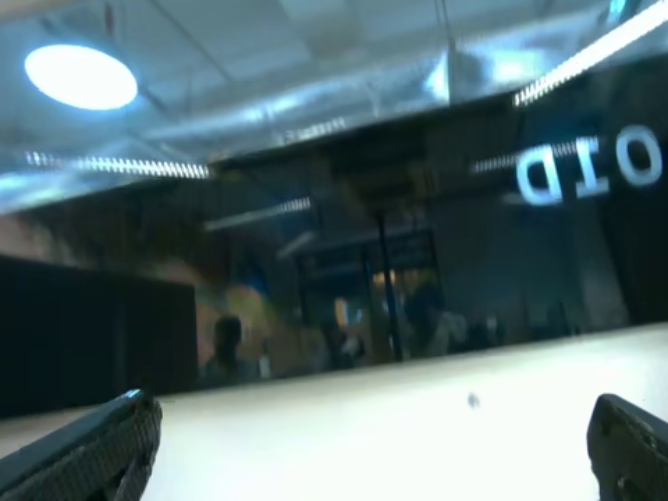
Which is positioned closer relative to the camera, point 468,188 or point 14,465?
point 14,465

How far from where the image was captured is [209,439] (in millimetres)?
754

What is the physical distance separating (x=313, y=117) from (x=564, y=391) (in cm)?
57.6

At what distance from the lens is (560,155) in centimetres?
67.4

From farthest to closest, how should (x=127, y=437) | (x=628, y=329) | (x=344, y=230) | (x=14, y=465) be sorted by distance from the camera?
(x=344, y=230) → (x=628, y=329) → (x=127, y=437) → (x=14, y=465)

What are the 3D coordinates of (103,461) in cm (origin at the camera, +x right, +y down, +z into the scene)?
(-3.9, 3.6, 8.1)

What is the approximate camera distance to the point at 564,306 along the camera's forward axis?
64.4 cm

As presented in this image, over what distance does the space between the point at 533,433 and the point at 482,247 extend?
0.278 meters

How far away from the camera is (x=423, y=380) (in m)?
0.666

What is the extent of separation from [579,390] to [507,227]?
0.837 ft

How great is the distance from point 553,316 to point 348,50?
51.7cm

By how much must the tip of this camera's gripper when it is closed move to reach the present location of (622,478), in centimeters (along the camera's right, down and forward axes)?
(4.5, 0.8, -1.6)

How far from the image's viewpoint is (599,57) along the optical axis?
2.094ft

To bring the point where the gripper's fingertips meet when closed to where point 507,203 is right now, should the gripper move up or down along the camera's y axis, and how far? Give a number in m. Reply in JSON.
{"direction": "up", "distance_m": 0.108}

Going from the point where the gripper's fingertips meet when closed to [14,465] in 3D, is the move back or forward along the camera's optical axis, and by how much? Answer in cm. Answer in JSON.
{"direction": "back", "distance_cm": 2.8}

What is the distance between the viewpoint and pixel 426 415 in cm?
65.5

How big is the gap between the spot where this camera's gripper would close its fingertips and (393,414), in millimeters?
618

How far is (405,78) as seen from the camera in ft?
2.372

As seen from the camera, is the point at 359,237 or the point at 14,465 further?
the point at 359,237

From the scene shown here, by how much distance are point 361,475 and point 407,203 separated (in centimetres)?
42.2

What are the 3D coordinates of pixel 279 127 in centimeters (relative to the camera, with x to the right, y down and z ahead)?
(-9.4, -21.4, 79.5)

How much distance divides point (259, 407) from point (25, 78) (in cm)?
66.5

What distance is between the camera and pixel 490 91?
2.237 feet

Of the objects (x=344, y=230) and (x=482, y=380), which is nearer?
(x=482, y=380)

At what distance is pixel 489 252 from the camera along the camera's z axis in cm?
68.5

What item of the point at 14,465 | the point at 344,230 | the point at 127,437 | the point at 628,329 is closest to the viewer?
the point at 14,465

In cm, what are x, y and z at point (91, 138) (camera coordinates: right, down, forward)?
(-44.4, -20.6, 86.4)
